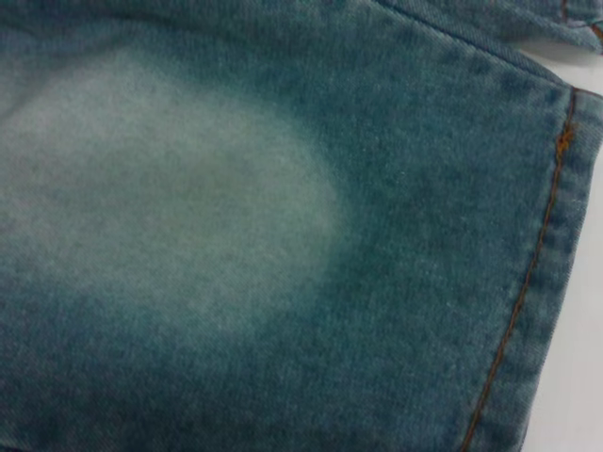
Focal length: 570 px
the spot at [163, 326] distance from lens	0.199m
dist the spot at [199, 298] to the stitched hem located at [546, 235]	0.129m
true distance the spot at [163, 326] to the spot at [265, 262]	0.042m
